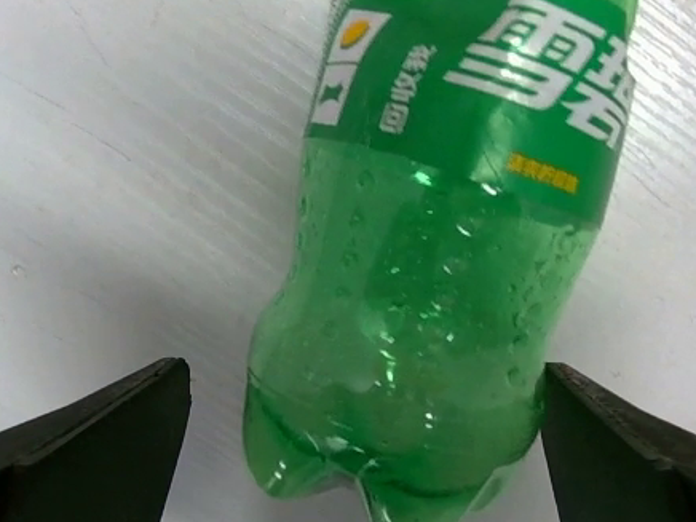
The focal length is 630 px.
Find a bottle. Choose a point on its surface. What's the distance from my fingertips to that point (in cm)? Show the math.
Where the fingertips would meet: at (359, 375), depth ≈ 14.9 cm
Bottle: at (474, 98), depth ≈ 10.4 cm
Ahead = object depth − fingertip depth = 10.4 − 14.9 = -4.5 cm
Right of the fingertips ≈ 2.1 cm
Down from the fingertips ≈ -5.1 cm
Distance = √(ahead² + right² + down²) = √((-4.5)² + 2.1² + (-5.1)²) = 7.1 cm
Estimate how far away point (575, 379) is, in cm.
12.8
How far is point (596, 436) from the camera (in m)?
0.107
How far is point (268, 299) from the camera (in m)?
0.170
